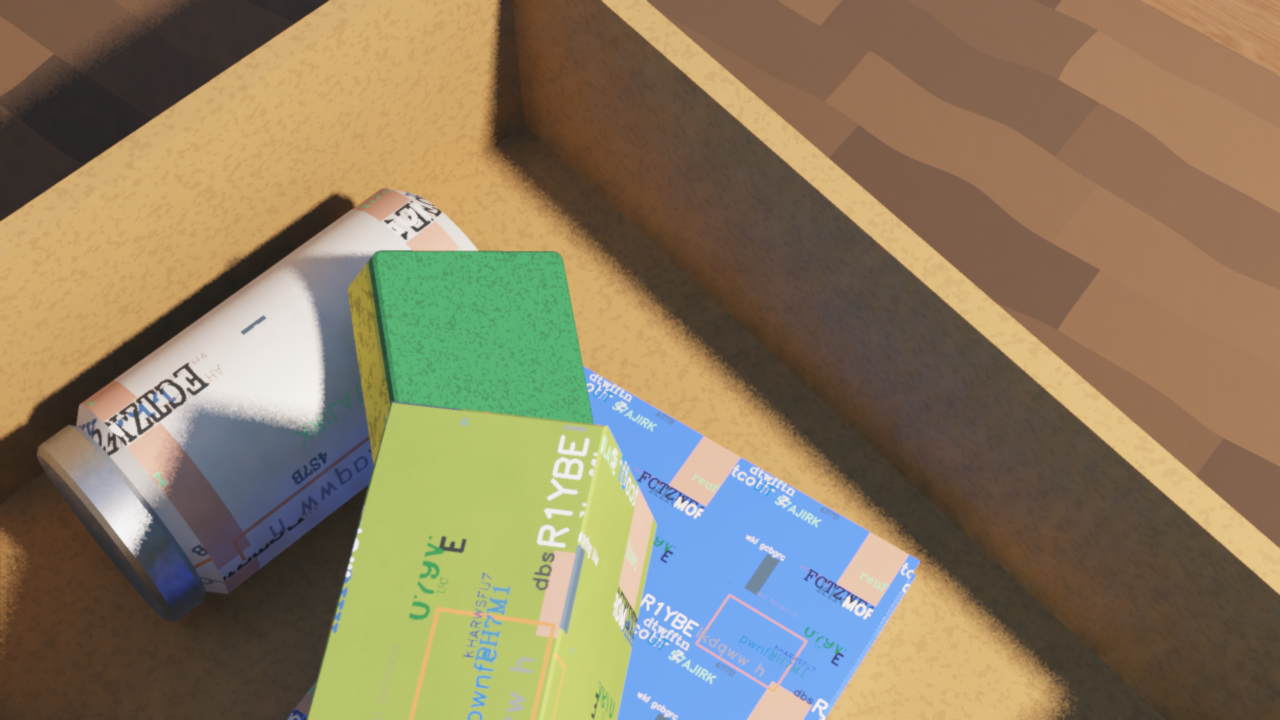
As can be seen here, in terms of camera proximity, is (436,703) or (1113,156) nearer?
(436,703)

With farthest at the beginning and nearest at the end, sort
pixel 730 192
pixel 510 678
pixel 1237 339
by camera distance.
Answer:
pixel 1237 339 > pixel 730 192 > pixel 510 678

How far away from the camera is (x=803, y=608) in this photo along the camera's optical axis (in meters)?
0.65

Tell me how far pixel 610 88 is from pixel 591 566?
0.23 metres

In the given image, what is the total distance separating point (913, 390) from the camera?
25.28 inches

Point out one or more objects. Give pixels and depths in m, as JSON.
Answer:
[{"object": "jar", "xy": [238, 419], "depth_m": 0.620}]

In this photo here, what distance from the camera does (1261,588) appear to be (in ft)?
1.80

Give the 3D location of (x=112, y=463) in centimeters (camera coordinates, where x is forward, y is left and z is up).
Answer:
(61.4, 16.1, -3.2)

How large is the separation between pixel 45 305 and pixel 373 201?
0.11 metres

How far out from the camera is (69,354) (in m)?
0.66

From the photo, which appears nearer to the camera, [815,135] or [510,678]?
[510,678]

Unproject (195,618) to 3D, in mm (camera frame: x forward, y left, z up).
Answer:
(667, 148, -86)

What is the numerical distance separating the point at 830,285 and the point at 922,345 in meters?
0.04

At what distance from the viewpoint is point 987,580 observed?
67.1 cm

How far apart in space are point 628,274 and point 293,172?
0.13m

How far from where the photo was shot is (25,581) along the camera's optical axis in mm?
674

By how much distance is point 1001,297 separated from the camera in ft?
2.39

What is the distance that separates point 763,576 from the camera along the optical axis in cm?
65.8
